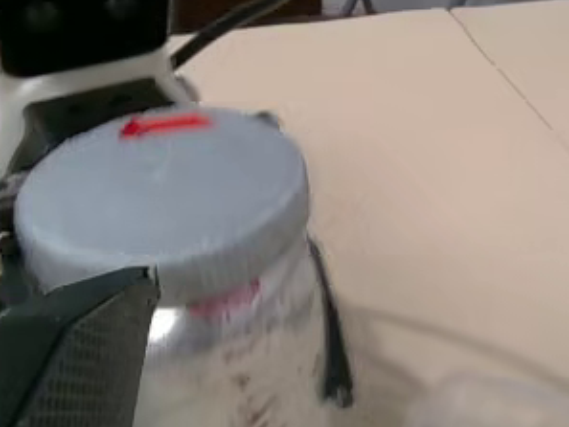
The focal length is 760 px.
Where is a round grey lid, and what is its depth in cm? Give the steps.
Pixel: (188, 194)
Endpoints: (17, 238), (305, 180)
Size in the image = sqrt((305 - 17)^2 + (238 - 180)^2) = 294 px
Physical size ≈ 5.2 cm
Distance = focal length * physical size / size in the image = 760 * 5.2 / 294 = 13.4 cm
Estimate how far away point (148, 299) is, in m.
0.098
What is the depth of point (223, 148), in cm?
14.9
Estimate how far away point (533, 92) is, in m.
0.559
